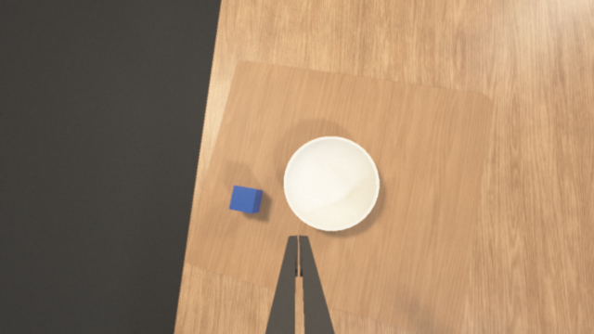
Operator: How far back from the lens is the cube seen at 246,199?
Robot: approximately 31 cm
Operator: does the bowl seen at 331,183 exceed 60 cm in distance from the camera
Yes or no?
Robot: no
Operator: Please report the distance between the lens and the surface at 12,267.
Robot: approximately 127 cm
